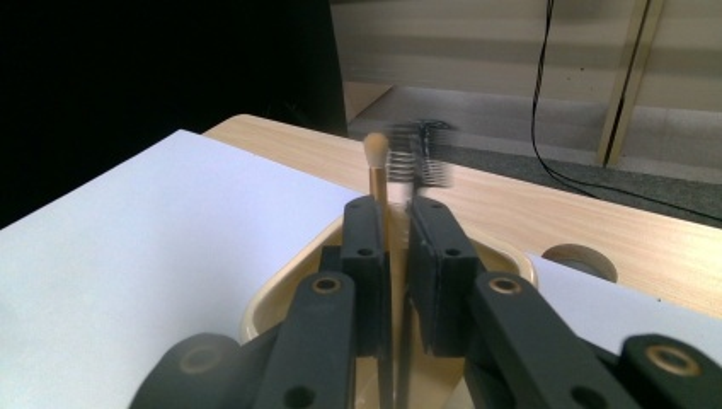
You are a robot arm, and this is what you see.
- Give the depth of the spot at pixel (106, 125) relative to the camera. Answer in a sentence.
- In camera coordinates, the spot at pixel (106, 125) has a depth of 1.085 meters.
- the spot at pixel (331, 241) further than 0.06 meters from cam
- yes
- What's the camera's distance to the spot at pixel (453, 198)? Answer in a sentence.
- Seen from the camera, the spot at pixel (453, 198) lies at a depth of 0.350 meters.
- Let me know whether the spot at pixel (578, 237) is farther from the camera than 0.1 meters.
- yes
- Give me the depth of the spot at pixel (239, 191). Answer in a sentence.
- Measured from the camera, the spot at pixel (239, 191) is 0.395 meters away.
